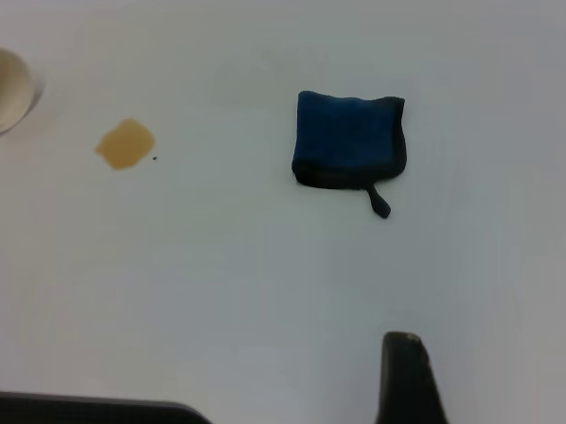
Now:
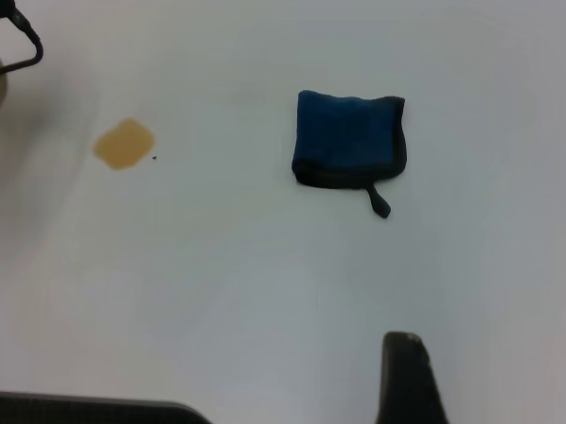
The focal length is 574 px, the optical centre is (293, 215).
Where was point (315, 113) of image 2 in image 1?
[315, 113]
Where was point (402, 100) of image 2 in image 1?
[402, 101]
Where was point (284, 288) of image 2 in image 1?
[284, 288]
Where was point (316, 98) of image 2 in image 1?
[316, 99]
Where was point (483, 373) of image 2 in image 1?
[482, 373]
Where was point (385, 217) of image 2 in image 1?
[385, 217]
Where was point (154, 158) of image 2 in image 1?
[155, 159]
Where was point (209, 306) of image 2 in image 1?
[209, 306]
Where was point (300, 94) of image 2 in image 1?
[300, 94]
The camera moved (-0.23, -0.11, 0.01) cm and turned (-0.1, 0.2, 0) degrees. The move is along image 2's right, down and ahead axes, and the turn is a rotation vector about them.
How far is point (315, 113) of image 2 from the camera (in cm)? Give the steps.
Match in image 1: (315, 113)
Lens distortion: small
Corrected for the turn = (315, 113) rotated by (0.1, -0.2, 0) degrees = (313, 112)
Shift in x = 313 - 315 = -2 px, too small to triangulate
Depth by eye ≈ 60.0 cm
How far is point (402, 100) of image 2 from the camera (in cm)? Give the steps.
Match in image 1: (402, 101)
Lens distortion: small
Corrected for the turn = (402, 101) rotated by (0.1, -0.2, 0) degrees = (400, 100)
Shift in x = 400 - 402 = -2 px, too small to triangulate
Depth by eye ≈ 60.6 cm
